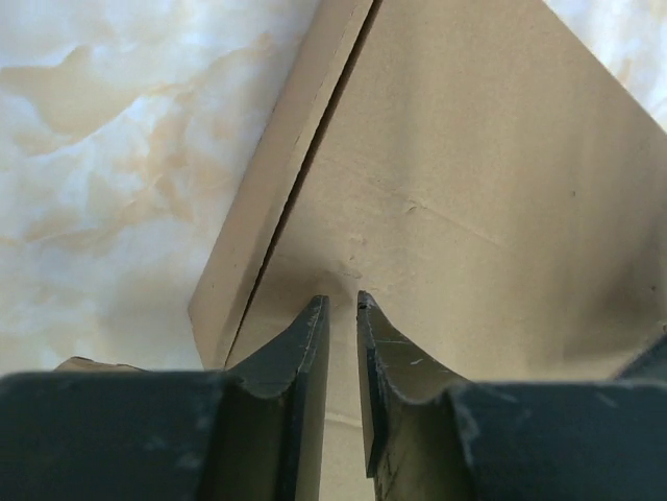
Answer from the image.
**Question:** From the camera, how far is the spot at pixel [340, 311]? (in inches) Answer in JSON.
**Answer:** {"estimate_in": 6.0}

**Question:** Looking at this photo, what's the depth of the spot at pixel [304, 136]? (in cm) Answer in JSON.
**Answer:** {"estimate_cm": 13.7}

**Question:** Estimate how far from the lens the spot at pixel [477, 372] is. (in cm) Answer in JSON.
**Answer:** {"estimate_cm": 19.0}

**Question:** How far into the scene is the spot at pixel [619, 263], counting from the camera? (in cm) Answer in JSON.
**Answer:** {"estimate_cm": 22.5}

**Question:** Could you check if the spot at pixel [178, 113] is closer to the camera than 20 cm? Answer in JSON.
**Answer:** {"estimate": true}

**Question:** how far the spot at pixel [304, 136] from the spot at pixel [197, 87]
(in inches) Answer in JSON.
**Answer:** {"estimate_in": 2.5}

